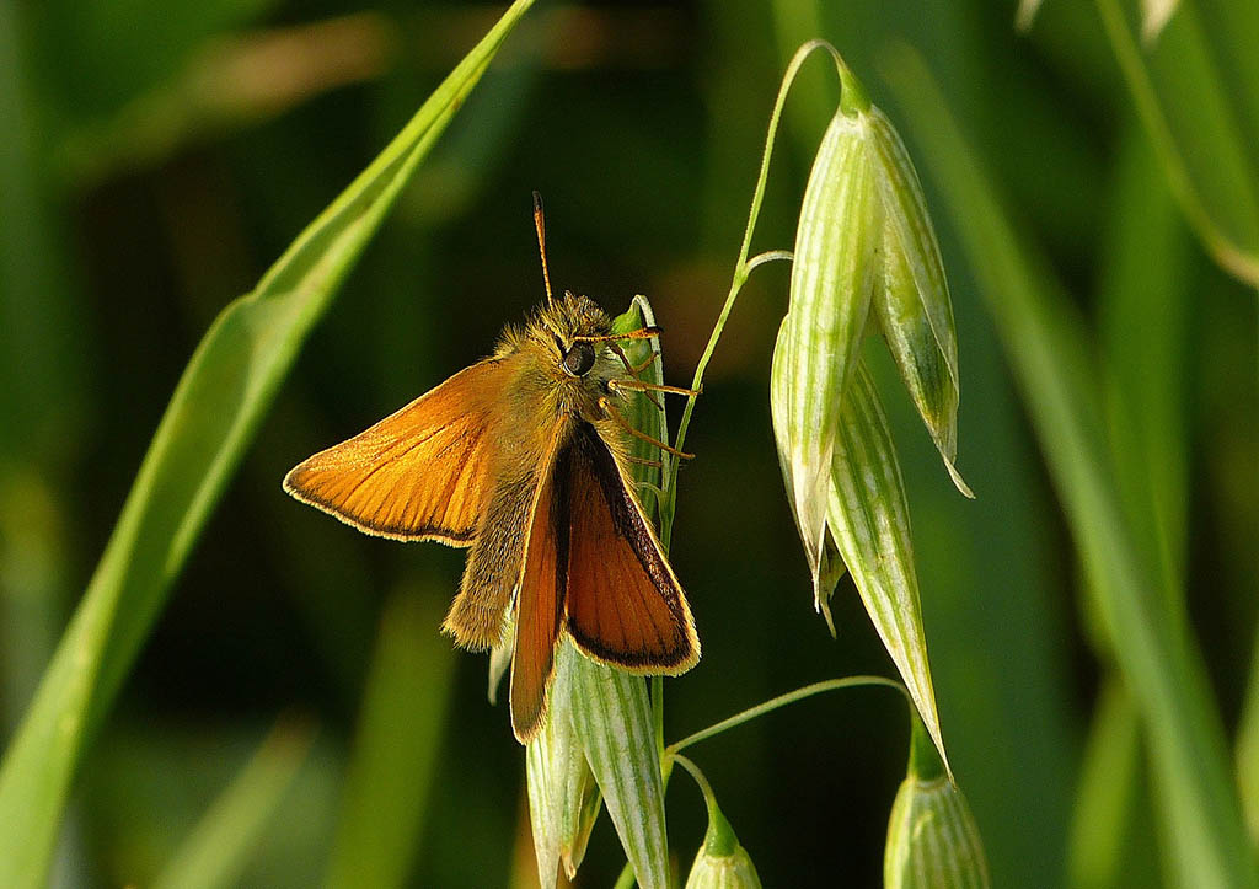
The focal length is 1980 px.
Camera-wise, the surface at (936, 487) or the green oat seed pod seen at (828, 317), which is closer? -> The green oat seed pod seen at (828, 317)
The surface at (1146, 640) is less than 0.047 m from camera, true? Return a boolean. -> False
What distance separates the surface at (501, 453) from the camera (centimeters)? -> About 9.5 cm
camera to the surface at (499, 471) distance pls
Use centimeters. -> About 9.5 cm
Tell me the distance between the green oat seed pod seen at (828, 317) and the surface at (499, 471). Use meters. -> About 0.017 m
